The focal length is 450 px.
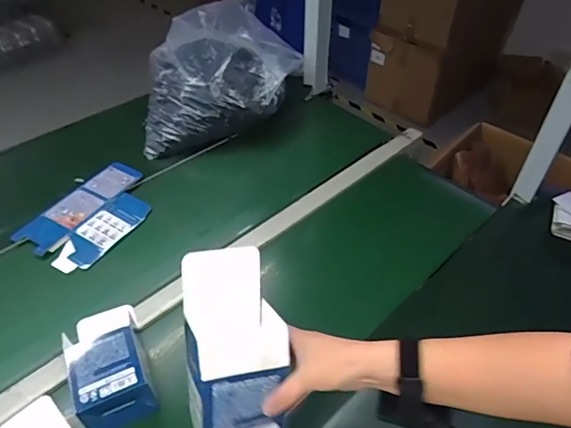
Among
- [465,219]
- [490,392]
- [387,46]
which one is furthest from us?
[387,46]

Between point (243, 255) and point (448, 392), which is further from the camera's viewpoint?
point (243, 255)

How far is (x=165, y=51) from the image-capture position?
3.297 feet

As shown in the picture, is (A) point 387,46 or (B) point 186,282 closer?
(B) point 186,282

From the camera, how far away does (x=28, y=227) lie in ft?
2.622

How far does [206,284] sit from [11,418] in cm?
35.1

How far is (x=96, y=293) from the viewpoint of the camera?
28.59 inches

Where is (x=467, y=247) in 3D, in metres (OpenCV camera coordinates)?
(0.338, 0.062, 0.813)

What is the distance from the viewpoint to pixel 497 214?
83.9 centimetres

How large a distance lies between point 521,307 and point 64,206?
849mm

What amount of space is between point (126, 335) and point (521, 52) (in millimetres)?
2597

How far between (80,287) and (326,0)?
0.754m

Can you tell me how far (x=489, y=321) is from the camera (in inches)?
31.73

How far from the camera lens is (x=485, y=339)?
40.2 centimetres

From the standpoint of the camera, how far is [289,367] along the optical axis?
0.425 m

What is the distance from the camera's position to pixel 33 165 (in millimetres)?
925

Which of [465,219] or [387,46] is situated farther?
[387,46]

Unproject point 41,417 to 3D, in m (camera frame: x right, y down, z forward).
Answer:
(-0.310, 0.260, 0.592)

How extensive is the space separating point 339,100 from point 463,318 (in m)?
1.679

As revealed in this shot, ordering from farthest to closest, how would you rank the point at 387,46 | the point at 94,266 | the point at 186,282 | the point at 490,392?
the point at 387,46 > the point at 94,266 > the point at 186,282 > the point at 490,392

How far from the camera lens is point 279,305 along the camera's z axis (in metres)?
0.855

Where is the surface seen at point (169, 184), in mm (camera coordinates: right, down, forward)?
(-245, -63, 966)

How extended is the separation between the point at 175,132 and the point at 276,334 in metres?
0.588
